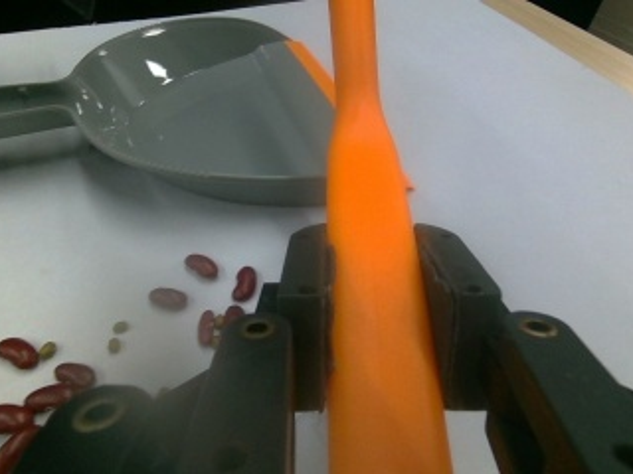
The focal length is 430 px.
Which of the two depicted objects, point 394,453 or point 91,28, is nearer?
point 394,453

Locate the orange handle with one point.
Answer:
[372,245]

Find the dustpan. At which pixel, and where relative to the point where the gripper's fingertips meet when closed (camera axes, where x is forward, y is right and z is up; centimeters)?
[200,109], offset (15.2, -8.3, 8.4)

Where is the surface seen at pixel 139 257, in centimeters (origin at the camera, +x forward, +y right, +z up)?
(18.8, -7.6, -0.9)

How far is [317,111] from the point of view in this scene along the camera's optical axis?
256 mm

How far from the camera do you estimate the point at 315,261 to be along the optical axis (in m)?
0.085

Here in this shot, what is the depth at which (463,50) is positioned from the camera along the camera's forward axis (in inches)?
12.89

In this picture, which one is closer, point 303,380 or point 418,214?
point 303,380

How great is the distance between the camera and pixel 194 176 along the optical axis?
184 mm

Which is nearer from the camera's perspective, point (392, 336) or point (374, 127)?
point (392, 336)

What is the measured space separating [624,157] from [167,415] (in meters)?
0.273

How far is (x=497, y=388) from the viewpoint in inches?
2.68

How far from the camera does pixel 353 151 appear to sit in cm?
11.0

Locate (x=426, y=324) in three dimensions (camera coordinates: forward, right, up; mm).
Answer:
(79, 20, -16)

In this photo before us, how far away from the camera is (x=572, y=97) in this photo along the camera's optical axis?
28.0 centimetres

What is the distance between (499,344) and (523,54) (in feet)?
1.072

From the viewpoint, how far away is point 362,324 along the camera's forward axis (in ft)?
0.259

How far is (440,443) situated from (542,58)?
33.9 centimetres

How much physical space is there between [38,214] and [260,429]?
0.665 feet
